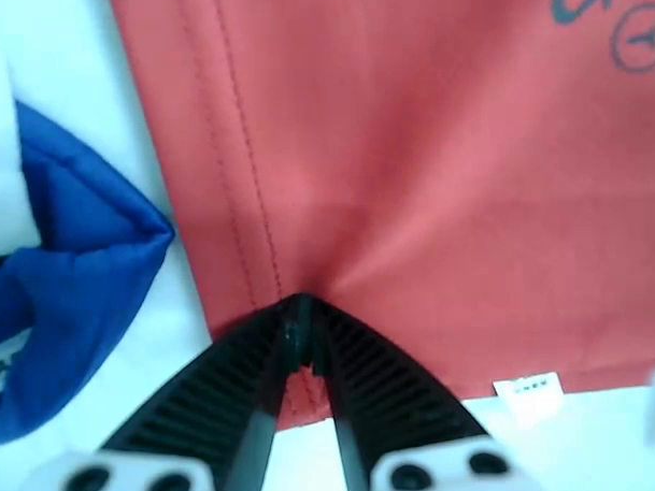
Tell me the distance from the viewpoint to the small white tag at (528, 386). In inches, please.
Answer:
approximately 5.4 inches
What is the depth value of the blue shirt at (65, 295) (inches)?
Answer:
approximately 3.8 inches
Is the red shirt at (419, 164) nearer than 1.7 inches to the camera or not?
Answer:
no
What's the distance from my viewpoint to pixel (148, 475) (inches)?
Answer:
approximately 2.9 inches
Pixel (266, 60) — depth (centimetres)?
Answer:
approximately 9.6 centimetres
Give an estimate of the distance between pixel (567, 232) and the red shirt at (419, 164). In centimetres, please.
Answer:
approximately 4.2 centimetres
